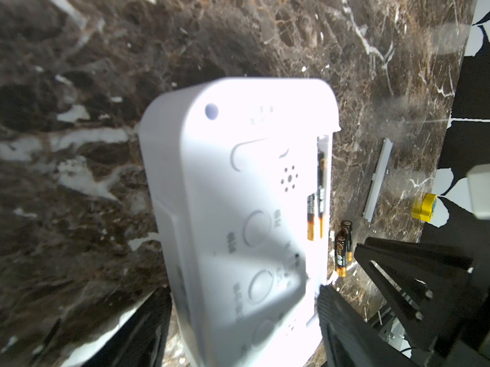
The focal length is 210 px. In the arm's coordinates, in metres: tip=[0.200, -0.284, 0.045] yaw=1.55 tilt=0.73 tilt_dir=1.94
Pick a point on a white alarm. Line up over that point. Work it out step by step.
White alarm: at (233, 178)
Going straight down, the gripper lands at: (241, 294)
Error right in the picture ≈ -0.017 m
Error up in the picture ≈ 0.057 m
Picture right, in the arm's axes = (cos(yaw), sin(yaw)) = (cos(1.55), sin(1.55)) = (0.021, 1.000)
Picture up, in the arm's axes = (-sin(yaw), cos(yaw)) = (-1.000, 0.021)
Move = error right · picture right + error up · picture up = -0.017 · (0.021, 1.000) + 0.057 · (-1.000, 0.021) = (-0.057, -0.016) m
Goal = tip + move = (0.200, -0.284) + (-0.057, -0.016) = (0.143, -0.300) m
Distance to move = √((-0.057)² + (-0.016)²) = 0.059 m
Lined up already (within 0.02 m)? 0.059 ≥ 0.02, so no
